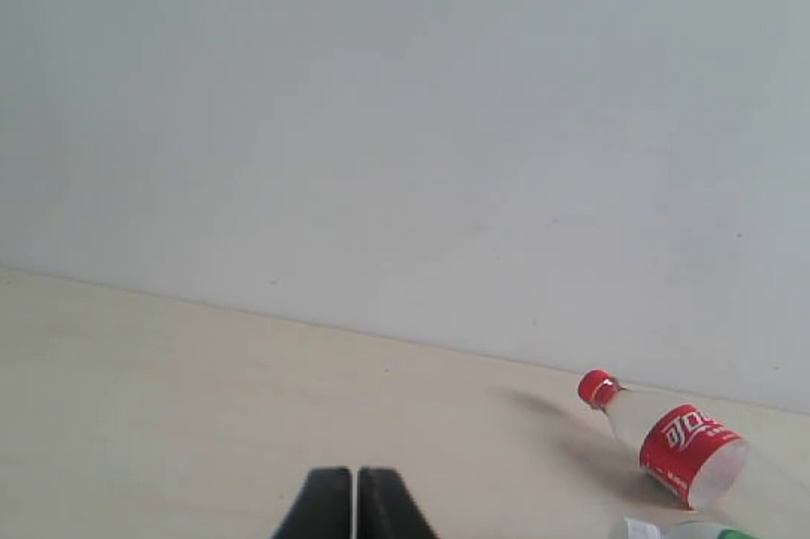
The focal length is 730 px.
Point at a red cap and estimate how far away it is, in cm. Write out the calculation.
Position in the image: (598, 387)
Opposite edges: (584, 376), (611, 400)
Apparent span = √((611 − 584)² + (400 − 376)²) = 36 px
Real span ≈ 2.9 cm
Depth = focal length × real span / apparent span = 730 × 2.9 / 36 = 58.8 cm
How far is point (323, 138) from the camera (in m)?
0.62
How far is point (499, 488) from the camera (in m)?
0.52
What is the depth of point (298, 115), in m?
0.61
